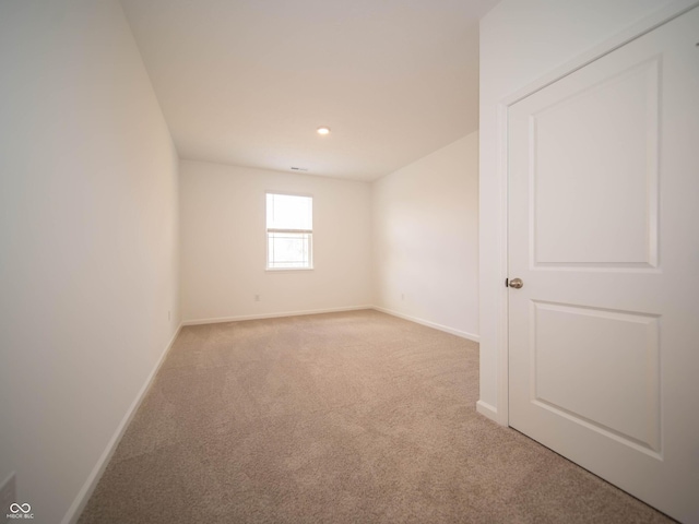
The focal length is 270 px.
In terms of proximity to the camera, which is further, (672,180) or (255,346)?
(255,346)

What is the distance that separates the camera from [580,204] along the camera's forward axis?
4.54ft

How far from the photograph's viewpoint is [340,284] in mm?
5695

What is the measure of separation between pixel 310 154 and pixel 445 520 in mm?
4313

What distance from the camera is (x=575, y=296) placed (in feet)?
4.63

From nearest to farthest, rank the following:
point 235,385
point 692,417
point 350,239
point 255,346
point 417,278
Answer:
1. point 692,417
2. point 235,385
3. point 255,346
4. point 417,278
5. point 350,239

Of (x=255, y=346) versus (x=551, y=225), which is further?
(x=255, y=346)

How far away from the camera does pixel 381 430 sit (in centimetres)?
170

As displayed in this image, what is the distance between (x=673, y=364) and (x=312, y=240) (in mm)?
4884

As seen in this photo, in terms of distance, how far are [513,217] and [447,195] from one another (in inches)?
100

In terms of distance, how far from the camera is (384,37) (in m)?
2.01

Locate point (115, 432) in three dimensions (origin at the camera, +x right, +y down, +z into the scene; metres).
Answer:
(-1.35, 0.98, 1.56)

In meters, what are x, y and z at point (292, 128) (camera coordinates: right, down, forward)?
(-0.72, -1.67, 3.38)

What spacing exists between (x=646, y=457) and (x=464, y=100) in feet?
9.95

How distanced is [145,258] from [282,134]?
7.35 ft

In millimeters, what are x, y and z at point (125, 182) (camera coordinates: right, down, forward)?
(-1472, -519, 1777)

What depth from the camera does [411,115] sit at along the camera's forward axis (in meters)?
3.13

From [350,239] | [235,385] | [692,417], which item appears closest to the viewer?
[692,417]

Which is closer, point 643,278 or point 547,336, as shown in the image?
point 643,278

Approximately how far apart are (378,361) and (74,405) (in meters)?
2.30

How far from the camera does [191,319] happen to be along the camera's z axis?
4.55m

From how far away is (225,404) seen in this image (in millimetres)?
2023

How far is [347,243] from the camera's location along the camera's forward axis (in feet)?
18.9
